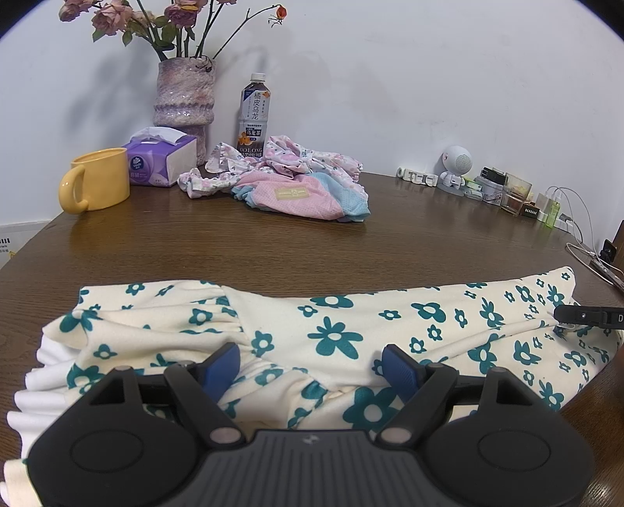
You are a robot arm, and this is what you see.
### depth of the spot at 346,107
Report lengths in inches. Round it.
Approximately 24 in

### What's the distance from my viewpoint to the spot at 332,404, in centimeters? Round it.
Approximately 13 cm

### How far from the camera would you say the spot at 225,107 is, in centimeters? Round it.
Approximately 56 cm

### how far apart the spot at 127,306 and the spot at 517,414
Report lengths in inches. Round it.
Approximately 8 in

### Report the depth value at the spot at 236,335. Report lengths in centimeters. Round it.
Approximately 15 cm

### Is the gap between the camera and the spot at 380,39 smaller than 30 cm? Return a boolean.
False

